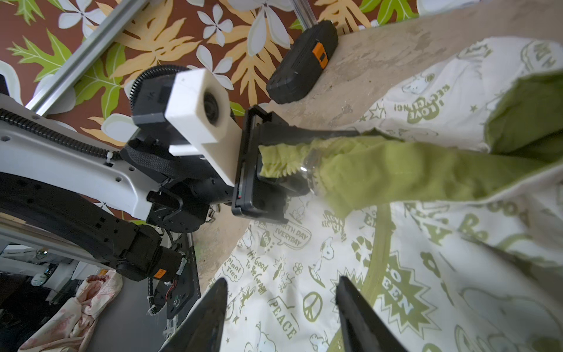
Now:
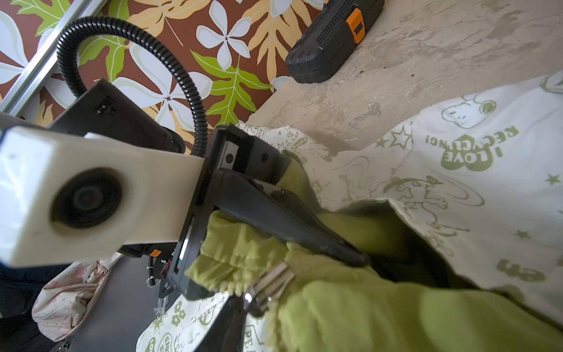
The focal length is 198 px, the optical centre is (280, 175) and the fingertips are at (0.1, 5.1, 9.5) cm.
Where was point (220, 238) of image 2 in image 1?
[271, 153]
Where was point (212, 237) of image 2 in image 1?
[266, 154]
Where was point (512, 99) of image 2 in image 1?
[442, 68]
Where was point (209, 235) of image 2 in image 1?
[264, 154]
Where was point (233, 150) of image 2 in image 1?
[260, 121]
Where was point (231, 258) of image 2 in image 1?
[281, 159]
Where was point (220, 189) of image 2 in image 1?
[259, 135]
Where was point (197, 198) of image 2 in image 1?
[243, 150]
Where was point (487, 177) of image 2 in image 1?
[438, 120]
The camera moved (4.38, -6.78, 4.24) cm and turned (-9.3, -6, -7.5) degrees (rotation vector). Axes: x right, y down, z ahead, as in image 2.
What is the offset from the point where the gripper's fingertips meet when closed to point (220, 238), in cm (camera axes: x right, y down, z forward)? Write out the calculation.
Same point in image 1: (271, 153)
Lens distortion: small
Without the rotation = (271, 153) rotated by (9.3, 6, 7.5) degrees = (297, 120)
Parallax in y = 120 - 238 = -118 px
Pixels from centre = 120 - 175 = -55 px
Depth = (focal length * move down - pixels from centre * move ahead) / parallax = (198 * (-6.78) - (-55) * 4.24) / (-118) = (-1342.44 - (-233.2)) / (-118) = -1109.24 / (-118) = 9.4 cm
Right of the camera: about -2.8 cm
Down from the camera: about 2.8 cm
Offset = (right, down, depth) - fingertips = (-2.8, 2.8, 9.4) - (0.1, 5.1, 9.5) = (-2.9, -2.3, -0.1) cm
If I closed now, would that point be between the fingertips? no
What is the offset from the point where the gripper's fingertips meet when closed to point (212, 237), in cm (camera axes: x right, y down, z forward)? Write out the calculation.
Same point in image 1: (266, 154)
Lens distortion: small
Without the rotation = (266, 154) rotated by (9.3, 6, 7.5) degrees = (292, 120)
Parallax in y = 120 - 237 = -117 px
Pixels from centre = 120 - 175 = -55 px
Depth = (focal length * move down - pixels from centre * move ahead) / parallax = (198 * (-6.78) - (-55) * 4.24) / (-117) = (-1342.44 - (-233.2)) / (-117) = -1109.24 / (-117) = 9.5 cm
Right of the camera: about -3.2 cm
Down from the camera: about 2.8 cm
Offset = (right, down, depth) - fingertips = (-3.2, 2.8, 9.5) - (0.1, 5.1, 9.5) = (-3.3, -2.3, 0.0) cm
If I closed now, would that point be between the fingertips? no
